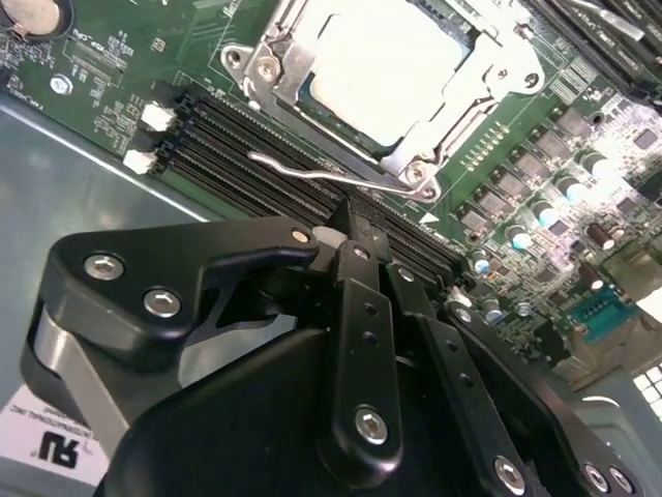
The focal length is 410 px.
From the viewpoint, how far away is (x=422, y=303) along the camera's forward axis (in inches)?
4.65

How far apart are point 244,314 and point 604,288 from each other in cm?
18.2

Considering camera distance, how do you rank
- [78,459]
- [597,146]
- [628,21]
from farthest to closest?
[597,146] → [628,21] → [78,459]

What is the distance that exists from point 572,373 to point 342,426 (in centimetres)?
18.2

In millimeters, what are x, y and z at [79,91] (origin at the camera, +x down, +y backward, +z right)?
(-61, -162, -100)

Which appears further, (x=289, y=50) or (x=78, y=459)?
(x=289, y=50)

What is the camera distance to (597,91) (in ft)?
0.500

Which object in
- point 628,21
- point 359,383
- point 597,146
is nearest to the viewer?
point 359,383

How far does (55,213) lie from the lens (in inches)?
7.00

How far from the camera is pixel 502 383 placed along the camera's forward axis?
104 millimetres

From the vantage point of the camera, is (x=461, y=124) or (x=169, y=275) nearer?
(x=169, y=275)

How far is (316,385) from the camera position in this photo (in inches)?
2.99

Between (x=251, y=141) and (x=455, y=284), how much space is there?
11.2 cm

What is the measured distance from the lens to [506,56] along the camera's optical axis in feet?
0.474

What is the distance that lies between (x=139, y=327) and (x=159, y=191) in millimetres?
126

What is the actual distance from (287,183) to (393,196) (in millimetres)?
47

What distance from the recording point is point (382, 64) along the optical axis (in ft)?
0.472

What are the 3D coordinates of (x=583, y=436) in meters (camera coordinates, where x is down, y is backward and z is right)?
(0.043, -0.091, 0.057)

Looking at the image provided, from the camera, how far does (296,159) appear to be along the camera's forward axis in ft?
0.564

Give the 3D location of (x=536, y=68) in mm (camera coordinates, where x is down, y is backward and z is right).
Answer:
(-65, -148, 76)

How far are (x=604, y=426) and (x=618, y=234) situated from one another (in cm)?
8.2

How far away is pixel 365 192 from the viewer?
179mm

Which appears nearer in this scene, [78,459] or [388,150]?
[78,459]
